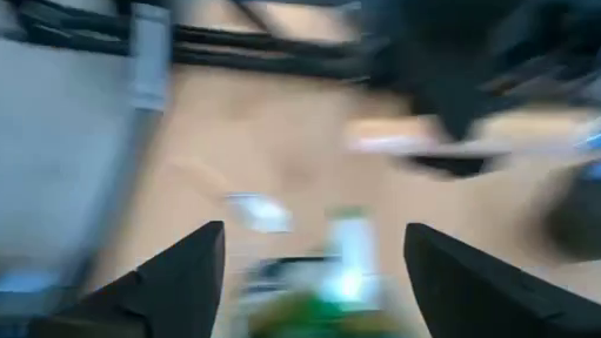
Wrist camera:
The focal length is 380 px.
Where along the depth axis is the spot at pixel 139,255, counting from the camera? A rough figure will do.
46 centimetres from the camera.

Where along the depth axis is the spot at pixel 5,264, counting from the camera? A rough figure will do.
43 centimetres from the camera.

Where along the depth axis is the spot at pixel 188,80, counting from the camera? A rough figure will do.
63 centimetres from the camera.

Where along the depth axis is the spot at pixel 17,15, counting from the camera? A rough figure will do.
60 centimetres from the camera.

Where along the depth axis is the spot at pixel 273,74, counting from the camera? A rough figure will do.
66 centimetres from the camera.

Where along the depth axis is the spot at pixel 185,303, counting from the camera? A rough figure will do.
7 centimetres from the camera.

